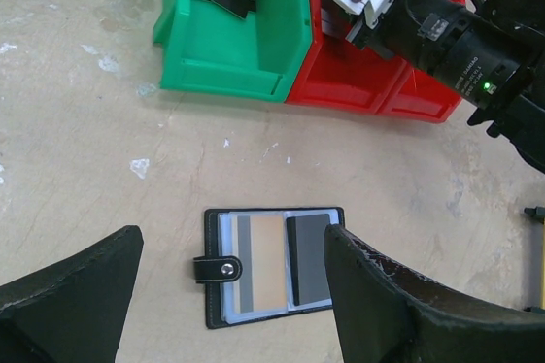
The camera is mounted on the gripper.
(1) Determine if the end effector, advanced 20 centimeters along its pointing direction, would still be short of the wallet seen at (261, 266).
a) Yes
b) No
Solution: b) No
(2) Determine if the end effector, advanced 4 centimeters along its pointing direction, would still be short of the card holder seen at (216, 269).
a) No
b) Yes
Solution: b) Yes
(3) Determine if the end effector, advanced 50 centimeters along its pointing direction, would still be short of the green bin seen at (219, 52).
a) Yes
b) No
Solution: b) No
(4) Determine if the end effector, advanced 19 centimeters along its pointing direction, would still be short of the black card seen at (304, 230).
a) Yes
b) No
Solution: b) No
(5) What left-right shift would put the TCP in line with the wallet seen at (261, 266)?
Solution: 1.7 centimeters right
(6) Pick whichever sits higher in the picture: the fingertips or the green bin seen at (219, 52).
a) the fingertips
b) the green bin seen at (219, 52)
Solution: b) the green bin seen at (219, 52)
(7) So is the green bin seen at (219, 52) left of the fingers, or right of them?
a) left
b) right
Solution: a) left
